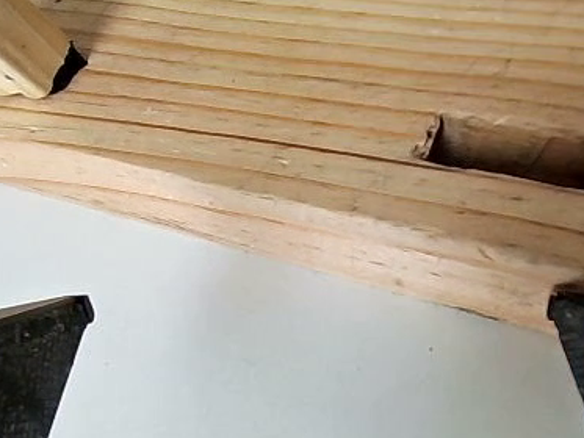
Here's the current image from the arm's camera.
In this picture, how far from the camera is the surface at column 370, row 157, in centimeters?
11.1 cm
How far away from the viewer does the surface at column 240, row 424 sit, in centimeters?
10.8 cm
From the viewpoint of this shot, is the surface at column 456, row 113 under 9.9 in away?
yep
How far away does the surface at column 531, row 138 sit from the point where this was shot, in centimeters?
10.9 cm
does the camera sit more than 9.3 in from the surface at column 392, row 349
nope
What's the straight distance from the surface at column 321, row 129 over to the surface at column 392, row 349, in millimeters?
57 mm
